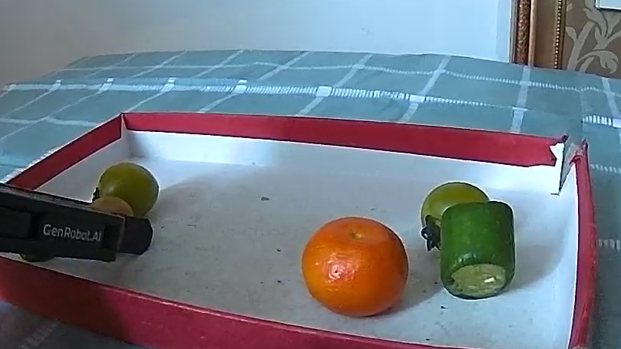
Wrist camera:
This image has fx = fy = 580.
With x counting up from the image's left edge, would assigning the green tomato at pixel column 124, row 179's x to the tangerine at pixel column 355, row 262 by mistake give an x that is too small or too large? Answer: too small
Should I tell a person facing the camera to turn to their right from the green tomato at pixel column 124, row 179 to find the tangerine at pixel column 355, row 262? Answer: no
